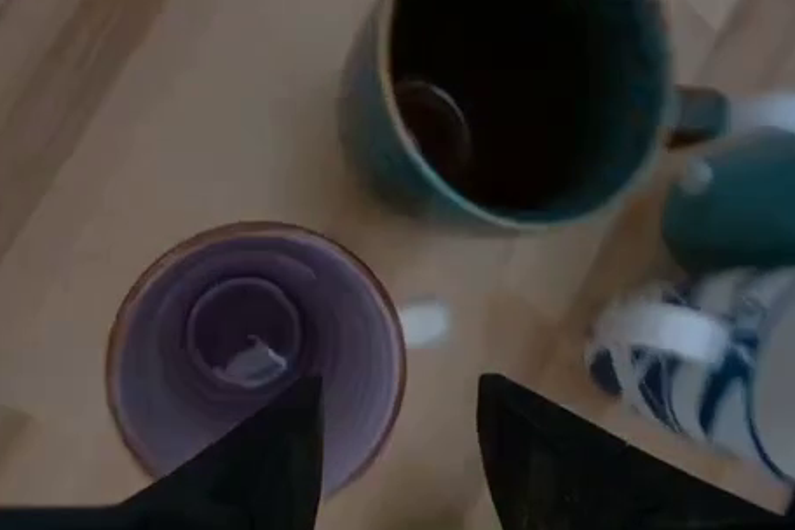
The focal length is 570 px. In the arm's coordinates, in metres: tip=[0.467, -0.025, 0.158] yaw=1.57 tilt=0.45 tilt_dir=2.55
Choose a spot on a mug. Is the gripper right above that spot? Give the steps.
Mug: pixel (754, 358)
Where the gripper would land: (288, 353)
Gap right in the picture ≈ 0.153 m
Gap up in the picture ≈ 0.002 m
Picture right, in the arm's axes = (cos(yaw), sin(yaw)) = (cos(1.57), sin(1.57)) = (0.001, 1.000)
Picture up, in the arm's axes = (-sin(yaw), cos(yaw)) = (-1.000, 0.001)
Move = gap right · picture right + gap up · picture up = 0.153 · (0.001, 1.000) + 0.002 · (-1.000, 0.001) = (-0.002, 0.153) m
Goal = tip + move = (0.467, -0.025) + (-0.002, 0.153) = (0.465, 0.128) m
Length of the move = √((-0.002)² + 0.153²) = 0.153 m
Lined up (within 0.02 m)? 0.153 ≥ 0.02, so no
